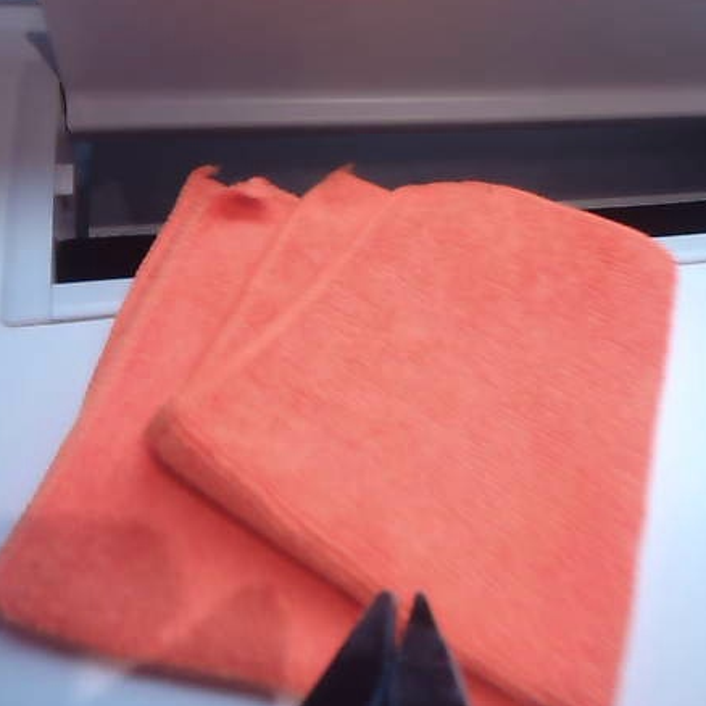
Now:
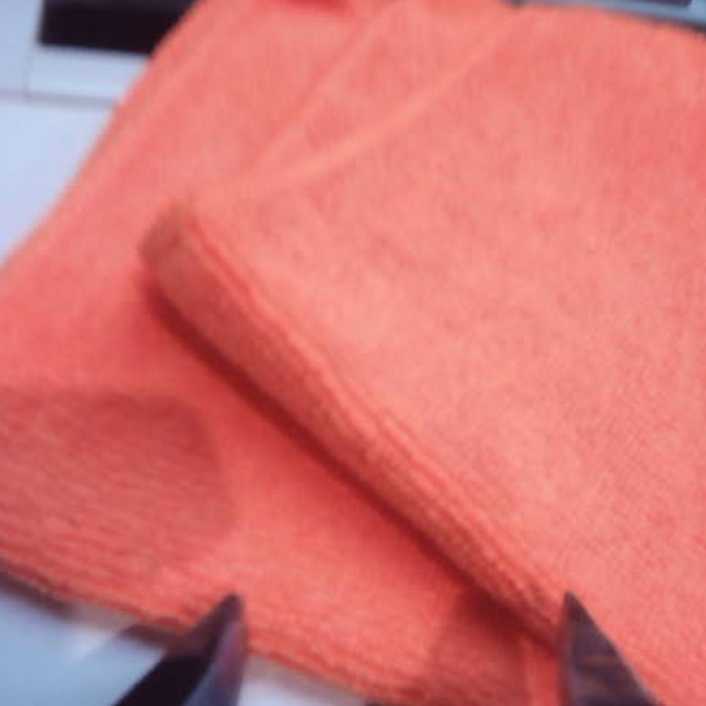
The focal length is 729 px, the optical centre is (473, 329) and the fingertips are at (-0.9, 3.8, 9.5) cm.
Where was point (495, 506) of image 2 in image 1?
[383, 565]
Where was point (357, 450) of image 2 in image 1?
[290, 542]
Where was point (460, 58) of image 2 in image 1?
[349, 243]
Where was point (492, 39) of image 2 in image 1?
[371, 224]
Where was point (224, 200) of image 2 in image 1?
[191, 399]
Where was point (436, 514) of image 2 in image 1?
[343, 576]
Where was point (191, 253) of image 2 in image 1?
[175, 437]
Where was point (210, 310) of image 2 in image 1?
[191, 468]
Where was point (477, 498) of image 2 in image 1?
[370, 561]
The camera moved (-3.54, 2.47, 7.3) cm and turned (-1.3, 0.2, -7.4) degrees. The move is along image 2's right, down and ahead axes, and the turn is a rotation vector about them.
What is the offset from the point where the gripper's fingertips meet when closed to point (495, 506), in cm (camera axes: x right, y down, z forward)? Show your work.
In image 1: (383, 565)
Lens distortion: small
Without the rotation = (383, 565) rotated by (1.3, -0.2, 7.4) degrees = (353, 533)
Shift in x = 353 − 495 = -142 px
Pixels from centre = 353 − 473 = -120 px
Depth = (focal length × move right − pixels from centre × move ahead) ÷ shift = (729 × (-3.54) − (-120) × 7.3) ÷ (-142) = (-2580.66 − (-876)) ÷ (-142) = -1704.66 ÷ (-142) = 12.0 cm
Right of the camera = (x − centre x) × depth ÷ focal length = (495 − 473) × 12.0 ÷ 729 = 0.4 cm
Down from the camera = (y − centre y) × depth ÷ focal length = (506 − 329) × 12.0 ÷ 729 = 2.9 cm
From the fingertips = (right, down, depth) − fingertips = (0.4, 2.9, 12.0) − (-0.9, 3.8, 9.5) = (1.3, -0.9, 2.5) cm
Between the fingers? no
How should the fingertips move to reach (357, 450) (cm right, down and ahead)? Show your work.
In image 1: (290, 542)
Lens distortion: small
Without the rotation = (290, 542) rotated by (1.3, -0.2, 7.4) degrees = (264, 499)
Shift in x = 264 − 357 = -93 px
Pixels from centre = 264 − 473 = -209 px
Depth = (focal length × move right − pixels from centre × move ahead) ÷ shift = (729 × (-3.54) − (-209) × 7.3) ÷ (-93) = (-2580.66 − (-1525.7)) ÷ (-93) = -1054.96 ÷ (-93) = 11.3 cm
Right of the camera = (x − centre x) × depth ÷ focal length = (357 − 473) × 11.3 ÷ 729 = -1.8 cm
Down from the camera = (y − centre y) × depth ÷ focal length = (450 − 329) × 11.3 ÷ 729 = 1.9 cm
From the fingertips = (right, down, depth) − fingertips = (-1.8, 1.9, 11.3) − (-0.9, 3.8, 9.5) = (-0.9, -1.9, 1.8) cm
Between the fingers? no
